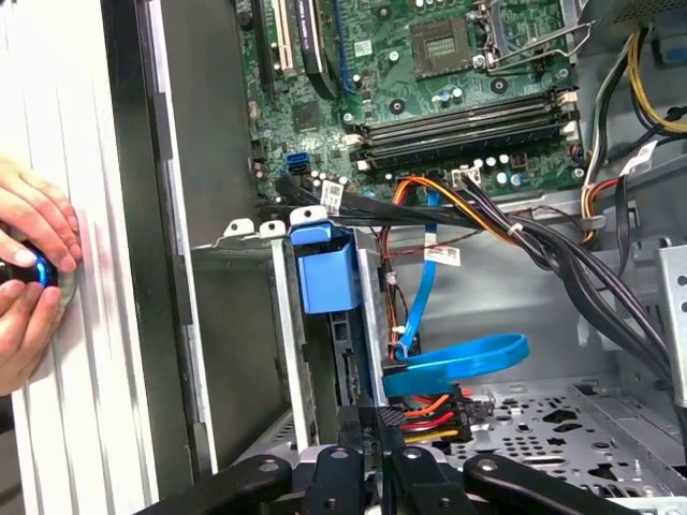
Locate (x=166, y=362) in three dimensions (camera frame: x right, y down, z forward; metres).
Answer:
(-0.077, 0.044, 0.188)

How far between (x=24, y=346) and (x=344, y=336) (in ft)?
1.074

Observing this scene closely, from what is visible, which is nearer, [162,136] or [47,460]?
[162,136]

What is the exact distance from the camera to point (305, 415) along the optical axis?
19.8cm

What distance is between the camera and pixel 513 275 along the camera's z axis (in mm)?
325

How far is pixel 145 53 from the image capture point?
0.642 ft

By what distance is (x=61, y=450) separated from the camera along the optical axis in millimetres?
406

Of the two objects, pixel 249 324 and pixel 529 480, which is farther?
pixel 249 324

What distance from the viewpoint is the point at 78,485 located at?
1.317 feet

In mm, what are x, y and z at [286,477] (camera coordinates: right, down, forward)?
(-13, 53, 104)

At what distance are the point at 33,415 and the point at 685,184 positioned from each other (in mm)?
542

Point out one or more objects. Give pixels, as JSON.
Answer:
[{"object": "blue flat cable", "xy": [462, 359]}]

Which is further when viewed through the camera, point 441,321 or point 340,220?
point 441,321

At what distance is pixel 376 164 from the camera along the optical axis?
1.012 feet

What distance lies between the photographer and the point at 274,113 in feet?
1.134

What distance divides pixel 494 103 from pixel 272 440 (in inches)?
10.66

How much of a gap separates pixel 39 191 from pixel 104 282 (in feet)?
0.329

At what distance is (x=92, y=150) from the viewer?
0.403 meters
